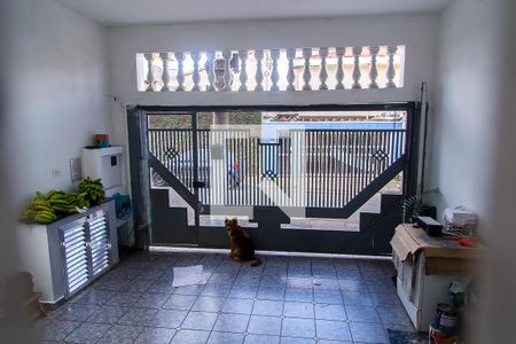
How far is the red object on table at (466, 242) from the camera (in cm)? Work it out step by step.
Opposite edges: (458, 241), (476, 242)
True span ≈ 13.5 cm
Apparent span = √((476 − 458)² + (242 − 241)²) = 18 px
Focal length ≈ 330 px
Depth = focal length × true span ÷ apparent span = 330 × 13.5 ÷ 18 = 247.5 cm
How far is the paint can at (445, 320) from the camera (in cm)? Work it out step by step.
Opposite edges: (445, 303), (445, 333)
True span ≈ 20.7 cm
Apparent span = 333 − 303 = 30 px
Depth = focal length × true span ÷ apparent span = 330 × 20.7 ÷ 30 = 227.7 cm
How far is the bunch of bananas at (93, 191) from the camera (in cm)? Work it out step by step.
Opposite edges: (89, 177), (89, 206)
True span ≈ 29.6 cm
Apparent span = 206 − 177 = 29 px
Depth = focal length × true span ÷ apparent span = 330 × 29.6 ÷ 29 = 336.8 cm
